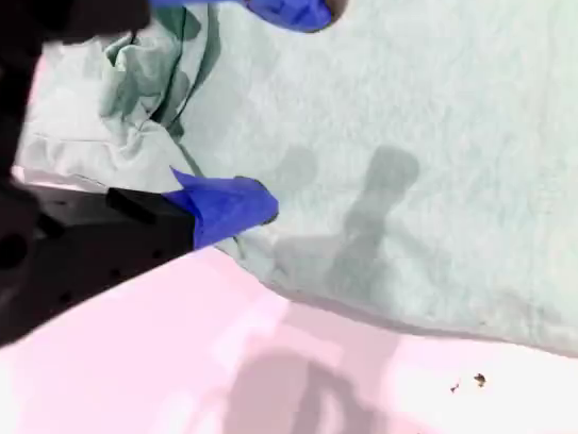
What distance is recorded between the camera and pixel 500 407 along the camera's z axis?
10.5cm

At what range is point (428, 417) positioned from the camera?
0.374 feet

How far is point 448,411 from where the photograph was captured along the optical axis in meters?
0.11

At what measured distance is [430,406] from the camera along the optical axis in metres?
0.11
